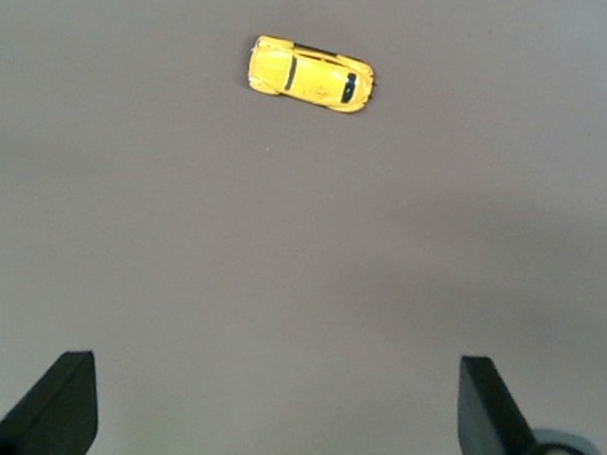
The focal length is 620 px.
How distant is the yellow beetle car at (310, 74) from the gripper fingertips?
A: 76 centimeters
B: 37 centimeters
B
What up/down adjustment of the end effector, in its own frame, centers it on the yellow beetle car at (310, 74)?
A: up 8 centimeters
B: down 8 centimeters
A
